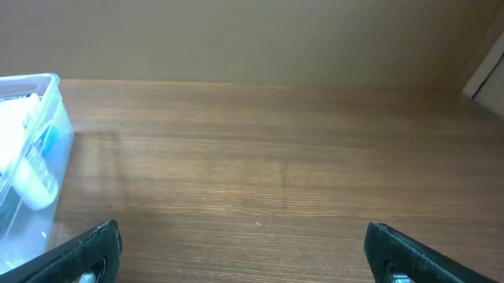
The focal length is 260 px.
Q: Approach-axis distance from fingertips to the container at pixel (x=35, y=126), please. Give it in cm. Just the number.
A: 17.5
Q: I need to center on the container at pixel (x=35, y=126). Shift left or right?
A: left
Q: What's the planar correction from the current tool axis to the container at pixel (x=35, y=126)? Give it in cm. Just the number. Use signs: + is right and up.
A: -22.7, -2.6
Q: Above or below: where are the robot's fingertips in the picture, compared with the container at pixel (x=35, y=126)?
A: below
